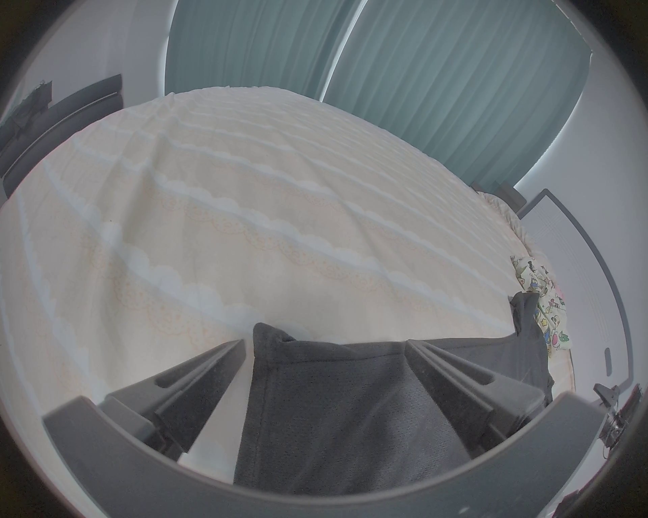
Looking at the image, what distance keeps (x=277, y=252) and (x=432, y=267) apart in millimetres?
173

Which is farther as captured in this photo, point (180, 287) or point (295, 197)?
point (295, 197)

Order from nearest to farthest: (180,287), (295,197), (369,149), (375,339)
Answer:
(180,287) < (375,339) < (295,197) < (369,149)

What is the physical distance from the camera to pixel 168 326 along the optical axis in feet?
0.236

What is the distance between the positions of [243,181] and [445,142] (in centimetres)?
155.8

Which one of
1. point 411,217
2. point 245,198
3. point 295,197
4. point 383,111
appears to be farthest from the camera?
point 383,111

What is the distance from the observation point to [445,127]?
0.929 metres

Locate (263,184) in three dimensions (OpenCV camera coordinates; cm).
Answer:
(-6.0, -7.5, 16.4)

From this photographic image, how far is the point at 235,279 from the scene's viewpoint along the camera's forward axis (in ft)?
0.335

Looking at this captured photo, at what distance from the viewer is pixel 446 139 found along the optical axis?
0.992 meters

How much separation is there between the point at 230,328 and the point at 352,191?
201 millimetres

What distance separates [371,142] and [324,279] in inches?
19.89

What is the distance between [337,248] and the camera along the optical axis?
0.148m

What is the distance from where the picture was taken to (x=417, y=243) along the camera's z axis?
0.201 m

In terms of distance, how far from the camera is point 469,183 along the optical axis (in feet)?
3.962

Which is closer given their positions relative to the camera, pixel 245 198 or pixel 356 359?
pixel 356 359

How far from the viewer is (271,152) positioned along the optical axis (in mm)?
211

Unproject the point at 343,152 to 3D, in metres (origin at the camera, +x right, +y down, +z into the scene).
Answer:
(0.037, -0.201, 0.299)

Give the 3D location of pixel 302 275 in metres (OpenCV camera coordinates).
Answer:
(-0.014, 0.011, 0.121)

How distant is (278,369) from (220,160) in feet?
0.698

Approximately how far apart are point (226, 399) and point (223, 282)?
0.066 metres

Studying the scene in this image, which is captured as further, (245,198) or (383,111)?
(383,111)

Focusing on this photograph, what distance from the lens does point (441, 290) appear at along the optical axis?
168 millimetres
